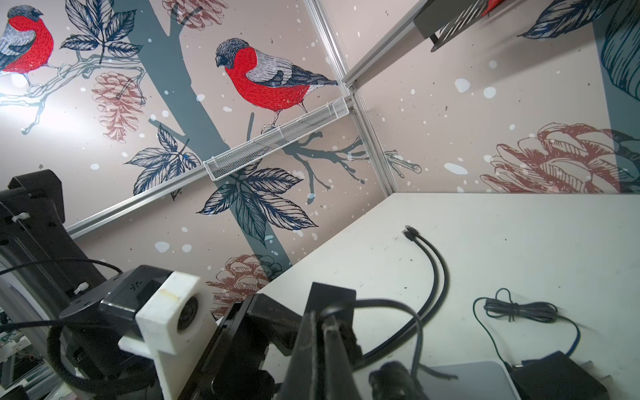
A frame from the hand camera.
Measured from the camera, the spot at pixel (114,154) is 58.3 centimetres away.
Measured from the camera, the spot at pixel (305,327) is 8.3 centimetres away.
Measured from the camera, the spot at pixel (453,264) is 38.5 centimetres away.
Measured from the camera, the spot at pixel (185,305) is 13.3 centimetres away.
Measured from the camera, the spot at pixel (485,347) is 25.3 centimetres away.
